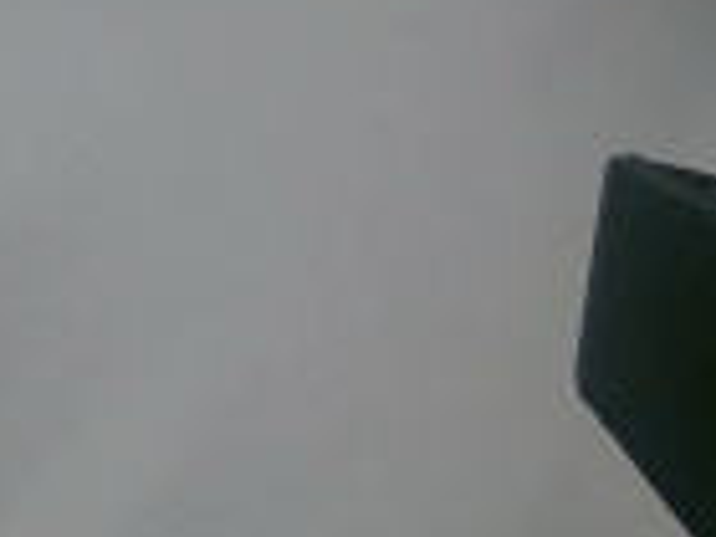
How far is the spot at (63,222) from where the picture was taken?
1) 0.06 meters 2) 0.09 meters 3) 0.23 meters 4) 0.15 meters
3
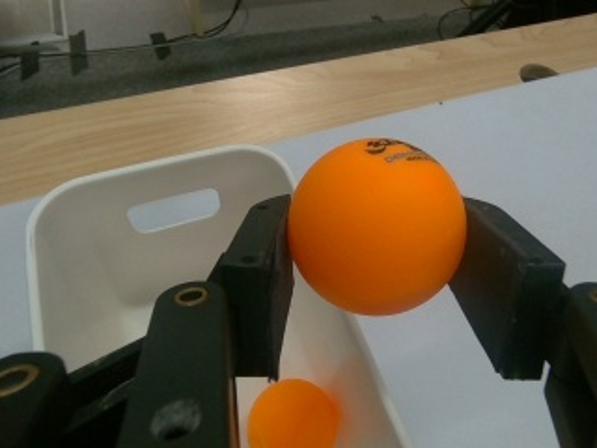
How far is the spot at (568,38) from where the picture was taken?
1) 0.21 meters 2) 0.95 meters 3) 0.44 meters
3
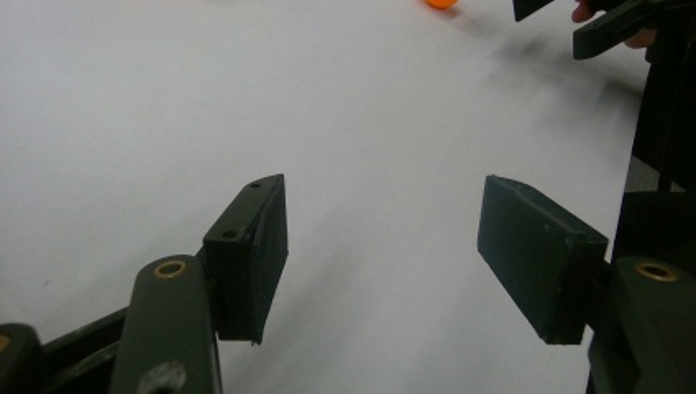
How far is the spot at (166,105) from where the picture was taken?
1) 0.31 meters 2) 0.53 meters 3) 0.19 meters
3
